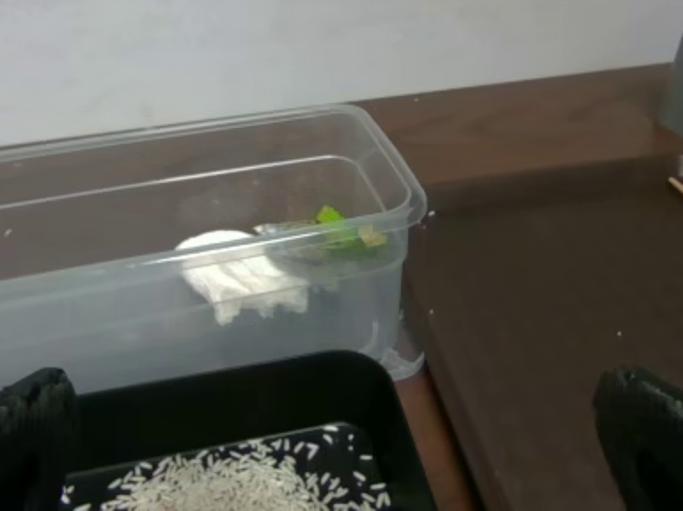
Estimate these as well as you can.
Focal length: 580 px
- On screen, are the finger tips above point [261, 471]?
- Yes
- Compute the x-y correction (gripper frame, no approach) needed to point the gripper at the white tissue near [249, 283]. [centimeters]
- Left 3.8 centimeters, down 7.8 centimeters
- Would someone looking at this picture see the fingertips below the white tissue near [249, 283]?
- Yes
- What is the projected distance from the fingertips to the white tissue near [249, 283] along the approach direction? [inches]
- ~5.7 inches
